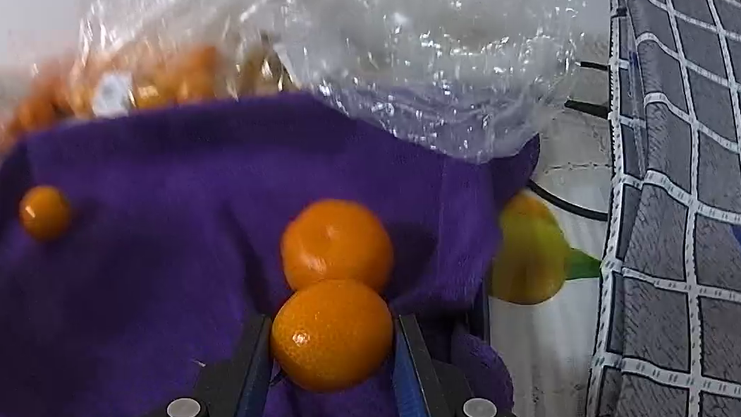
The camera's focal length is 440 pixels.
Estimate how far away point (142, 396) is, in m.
0.157
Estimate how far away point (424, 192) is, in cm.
19.6
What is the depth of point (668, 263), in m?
0.138
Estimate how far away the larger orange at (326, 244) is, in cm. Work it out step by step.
Actual size ≈ 4.2 cm
Edges: (280, 244), (393, 246)
Size in the image = √((393 - 280)² + (246 - 244)²) = 113 px
Distance from the camera = focal length × actual size / size in the image = 440 × 4.2 / 113 = 16.4 cm
